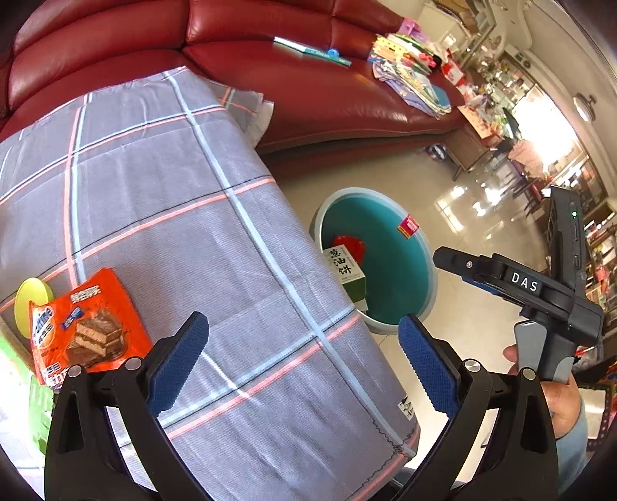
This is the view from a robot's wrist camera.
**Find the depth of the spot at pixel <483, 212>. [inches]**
~65.6 inches

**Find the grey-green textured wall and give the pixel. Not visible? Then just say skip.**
skip

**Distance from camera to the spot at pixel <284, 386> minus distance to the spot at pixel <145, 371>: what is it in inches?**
~4.0 inches

